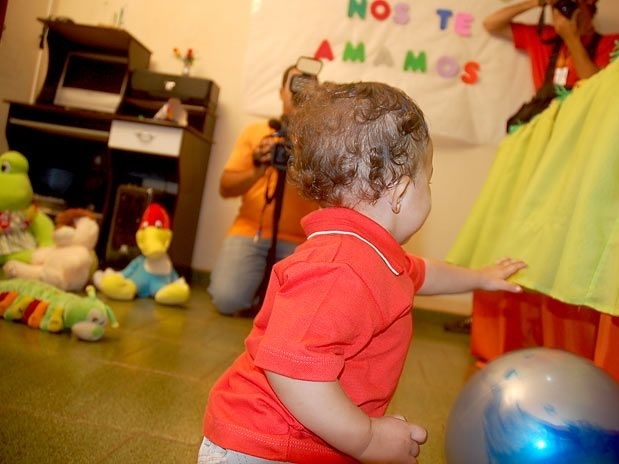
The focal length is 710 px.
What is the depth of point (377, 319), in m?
1.303
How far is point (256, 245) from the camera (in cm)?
268.6
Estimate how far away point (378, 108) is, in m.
1.335
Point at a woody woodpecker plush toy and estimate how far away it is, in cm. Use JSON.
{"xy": [147, 266], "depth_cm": 258.2}
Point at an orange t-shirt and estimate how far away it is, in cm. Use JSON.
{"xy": [261, 191], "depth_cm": 273.9}
